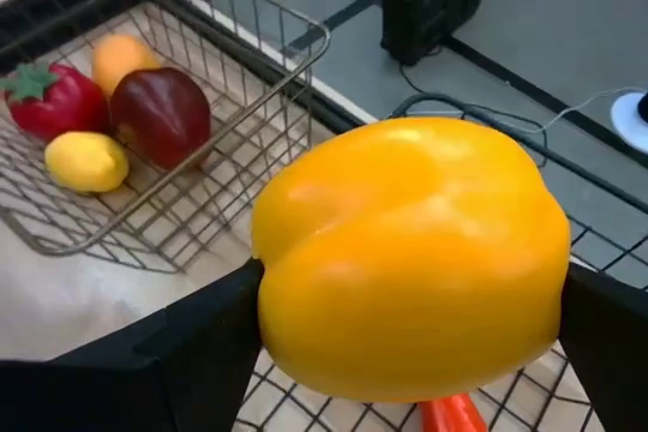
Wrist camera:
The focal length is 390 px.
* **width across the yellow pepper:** 7 cm
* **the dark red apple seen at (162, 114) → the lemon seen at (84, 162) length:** 7 cm
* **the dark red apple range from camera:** 31 cm
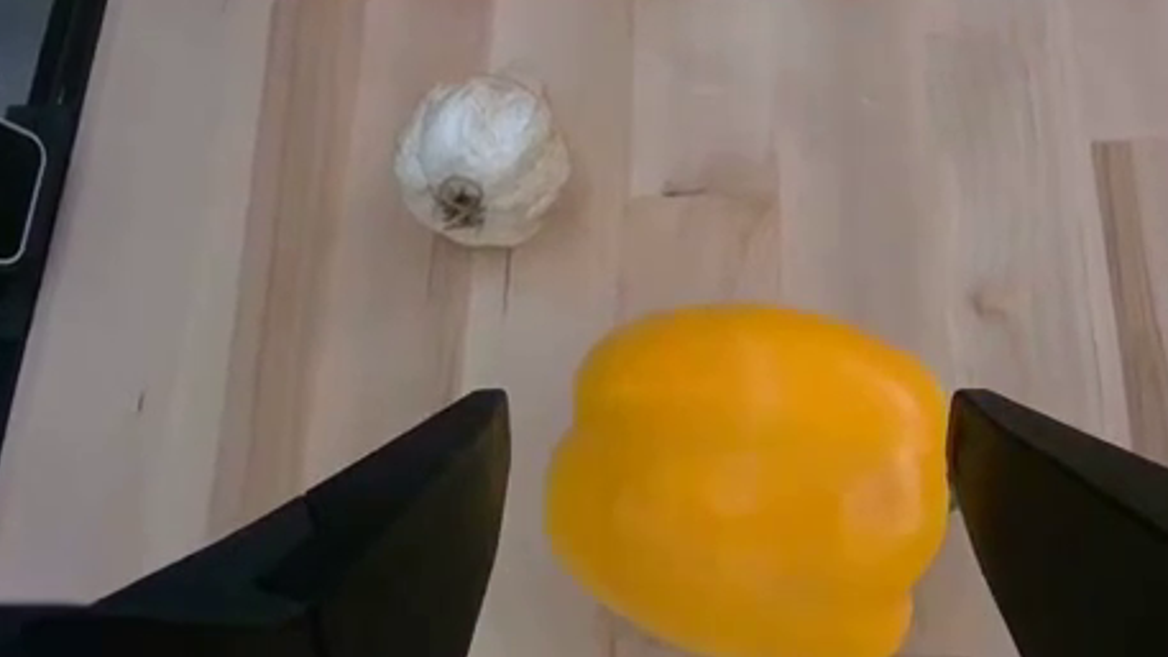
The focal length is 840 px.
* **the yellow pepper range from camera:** 15 cm
